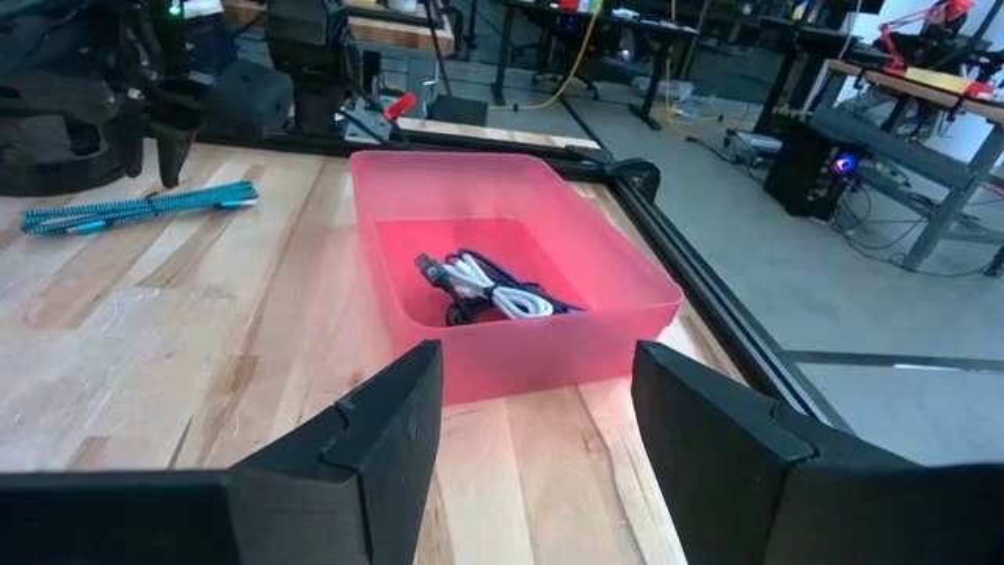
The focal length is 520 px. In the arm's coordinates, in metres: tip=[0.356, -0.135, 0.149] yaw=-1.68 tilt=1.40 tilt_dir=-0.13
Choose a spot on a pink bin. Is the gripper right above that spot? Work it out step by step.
Pink bin: at (441, 201)
Spot straight below the gripper: below the image
Gap right in the image ≈ -0.052 m
Gap up in the image ≈ 0.393 m
Image right, in the arm's axes = (cos(yaw), sin(yaw)) = (cos(-1.68), sin(-1.68)) = (-0.109, -0.994)
Image up, in the arm's axes = (-sin(yaw), cos(yaw)) = (0.994, -0.109)
Move = gap right * image right + gap up * image up = -0.052 * (-0.109, -0.994) + 0.393 * (0.994, -0.109) = (0.396, 0.009) m
New position = tip + move = (0.356, -0.135) + (0.396, 0.009) = (0.752, -0.126) m
Length of the move = sqrt(0.396^2 + 0.009^2) = 0.396 m
Lined up (within 0.02 m)? 0.396 >= 0.02, so no
